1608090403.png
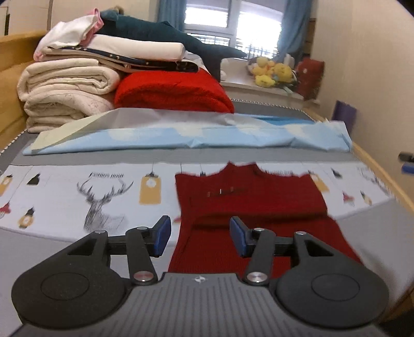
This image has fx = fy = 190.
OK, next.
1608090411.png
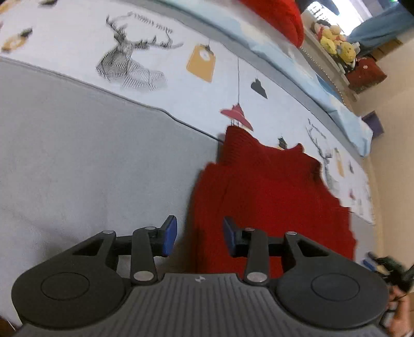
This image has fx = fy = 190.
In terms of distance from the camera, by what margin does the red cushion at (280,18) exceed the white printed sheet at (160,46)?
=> Depth-wise, the red cushion at (280,18) exceeds the white printed sheet at (160,46) by 19.9 centimeters.
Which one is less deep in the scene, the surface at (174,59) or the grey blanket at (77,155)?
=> The nearer to the camera, of the surface at (174,59) and the grey blanket at (77,155), is the grey blanket at (77,155).
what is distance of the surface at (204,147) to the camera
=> The distance from the camera to the surface at (204,147) is 29.9 centimeters.
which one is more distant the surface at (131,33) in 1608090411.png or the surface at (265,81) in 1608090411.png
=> Between the surface at (131,33) in 1608090411.png and the surface at (265,81) in 1608090411.png, the greater distance from the camera belongs to the surface at (265,81) in 1608090411.png.
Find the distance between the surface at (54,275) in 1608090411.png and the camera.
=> The range from the camera to the surface at (54,275) in 1608090411.png is 4.9 centimeters.
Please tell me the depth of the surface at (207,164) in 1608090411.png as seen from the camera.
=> The z-distance from the camera to the surface at (207,164) in 1608090411.png is 28.8 centimeters.
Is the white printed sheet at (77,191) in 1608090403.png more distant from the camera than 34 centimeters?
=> yes
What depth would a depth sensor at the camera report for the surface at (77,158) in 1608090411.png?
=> From the lens, the surface at (77,158) in 1608090411.png is about 19.7 centimeters away.
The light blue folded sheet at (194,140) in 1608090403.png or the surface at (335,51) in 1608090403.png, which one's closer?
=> The surface at (335,51) in 1608090403.png and the light blue folded sheet at (194,140) in 1608090403.png differ in depth, and the closer of them is the light blue folded sheet at (194,140) in 1608090403.png.
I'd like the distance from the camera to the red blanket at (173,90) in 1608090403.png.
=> The distance from the camera to the red blanket at (173,90) in 1608090403.png comes out to 78.8 centimeters.
